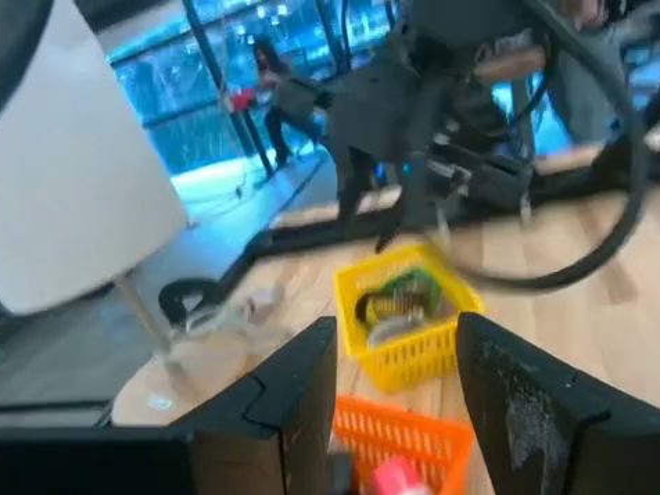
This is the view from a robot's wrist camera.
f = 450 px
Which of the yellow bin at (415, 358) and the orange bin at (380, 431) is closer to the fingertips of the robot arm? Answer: the orange bin
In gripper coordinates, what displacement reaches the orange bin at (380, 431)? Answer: right by 0.1 inches, down by 6.2 inches, forward by 5.7 inches
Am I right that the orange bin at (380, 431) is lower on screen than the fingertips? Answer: yes
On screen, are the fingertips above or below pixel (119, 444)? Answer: above
